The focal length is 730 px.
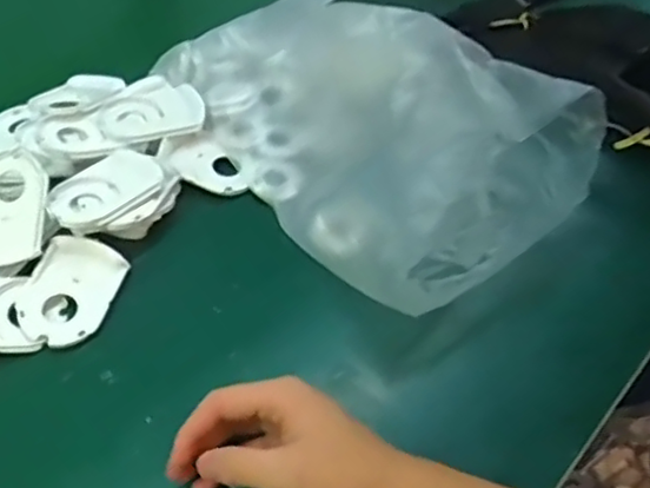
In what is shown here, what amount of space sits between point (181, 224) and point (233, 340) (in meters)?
0.116

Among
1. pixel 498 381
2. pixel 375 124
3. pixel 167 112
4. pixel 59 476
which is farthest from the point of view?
pixel 167 112

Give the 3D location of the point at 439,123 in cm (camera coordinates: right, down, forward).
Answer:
(8.0, -8.4, 50.6)

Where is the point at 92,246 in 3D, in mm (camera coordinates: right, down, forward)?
(-169, 2, 530)

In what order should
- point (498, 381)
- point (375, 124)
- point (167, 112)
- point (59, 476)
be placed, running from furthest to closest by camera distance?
point (167, 112) → point (375, 124) → point (498, 381) → point (59, 476)

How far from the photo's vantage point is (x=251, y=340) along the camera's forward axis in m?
0.505

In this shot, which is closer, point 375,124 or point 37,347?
point 37,347

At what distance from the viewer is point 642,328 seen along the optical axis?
1.676 feet

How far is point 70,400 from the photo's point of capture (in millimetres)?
475

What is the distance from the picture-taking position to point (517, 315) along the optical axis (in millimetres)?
519

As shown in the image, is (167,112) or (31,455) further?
(167,112)

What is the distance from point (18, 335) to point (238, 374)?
0.151m

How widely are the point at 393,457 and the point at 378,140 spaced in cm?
23.5

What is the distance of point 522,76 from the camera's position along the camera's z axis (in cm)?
57.3

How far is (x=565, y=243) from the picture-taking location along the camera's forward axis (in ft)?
1.842

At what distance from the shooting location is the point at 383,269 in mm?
472

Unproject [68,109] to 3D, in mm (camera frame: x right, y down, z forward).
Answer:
(-209, -110, 598)

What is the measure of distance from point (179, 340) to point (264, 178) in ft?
0.517

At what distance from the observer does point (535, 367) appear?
1.645ft

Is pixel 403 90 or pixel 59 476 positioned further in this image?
pixel 403 90

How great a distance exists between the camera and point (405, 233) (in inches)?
18.78

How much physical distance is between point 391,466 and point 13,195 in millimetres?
342

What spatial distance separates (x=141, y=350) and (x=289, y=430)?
0.154 meters
